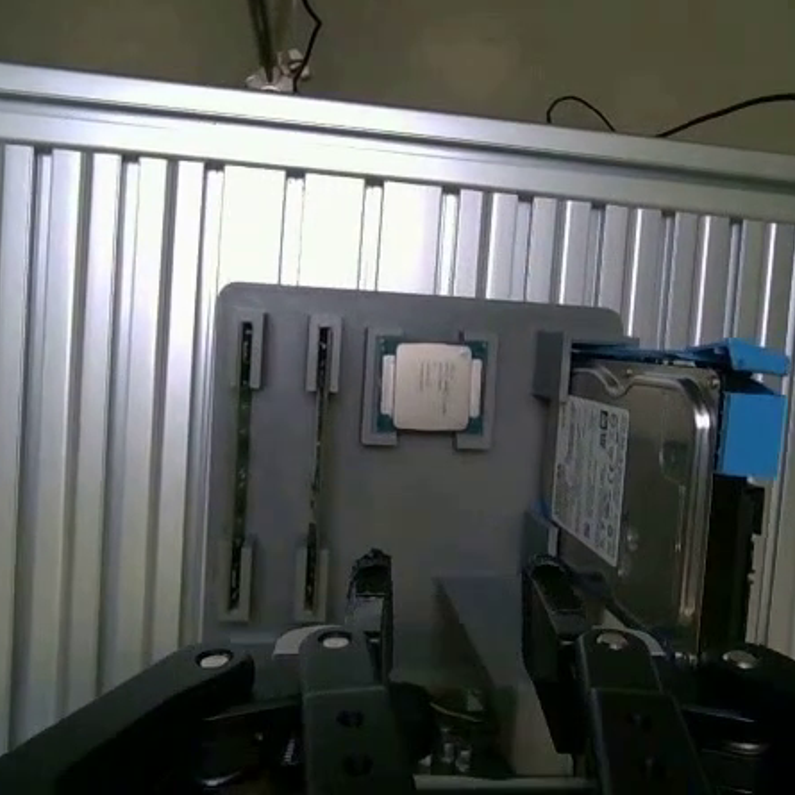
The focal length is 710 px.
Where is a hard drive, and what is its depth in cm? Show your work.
Position in the image: (638, 424)
Edges: (621, 613), (643, 364)
Span in the image = sqrt((643 - 621)^2 + (613 - 364)^2) = 250 px
True span: about 9.5 cm
Depth = focal length * true span / span in the image = 710 * 9.5 / 250 = 27.0 cm
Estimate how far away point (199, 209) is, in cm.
34.3
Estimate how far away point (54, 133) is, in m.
0.331
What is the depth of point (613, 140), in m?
0.369
